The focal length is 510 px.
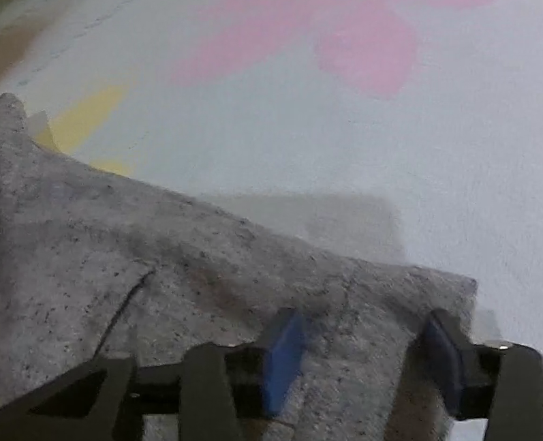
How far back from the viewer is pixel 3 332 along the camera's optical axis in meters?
0.171

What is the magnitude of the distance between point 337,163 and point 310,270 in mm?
92

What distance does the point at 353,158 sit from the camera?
0.240 metres

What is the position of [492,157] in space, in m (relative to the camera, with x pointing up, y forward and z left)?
(0.030, 0.222, -0.104)

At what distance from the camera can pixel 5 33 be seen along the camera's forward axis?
1.625ft

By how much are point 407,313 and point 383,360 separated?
0.053ft

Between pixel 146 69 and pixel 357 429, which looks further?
pixel 146 69

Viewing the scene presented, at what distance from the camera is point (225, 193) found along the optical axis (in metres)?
0.240

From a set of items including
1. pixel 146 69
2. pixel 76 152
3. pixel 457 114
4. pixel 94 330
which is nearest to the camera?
pixel 94 330

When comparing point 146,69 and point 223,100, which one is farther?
point 146,69

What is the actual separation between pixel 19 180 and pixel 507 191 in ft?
0.760

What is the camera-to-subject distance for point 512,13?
0.315 meters

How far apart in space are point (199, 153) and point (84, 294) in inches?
4.45

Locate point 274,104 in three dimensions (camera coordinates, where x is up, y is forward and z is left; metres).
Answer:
(0.065, 0.283, -0.001)

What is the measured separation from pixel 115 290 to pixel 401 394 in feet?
0.342

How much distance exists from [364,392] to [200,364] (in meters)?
0.063

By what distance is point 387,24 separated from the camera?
12.89 inches

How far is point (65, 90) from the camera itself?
0.354 metres

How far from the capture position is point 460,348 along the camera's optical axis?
96mm

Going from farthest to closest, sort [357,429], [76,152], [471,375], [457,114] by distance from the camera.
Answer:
[76,152], [457,114], [357,429], [471,375]

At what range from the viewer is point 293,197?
0.755ft

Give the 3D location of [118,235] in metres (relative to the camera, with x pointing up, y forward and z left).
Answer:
(-0.006, 0.190, 0.059)

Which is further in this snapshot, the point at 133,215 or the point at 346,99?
the point at 346,99
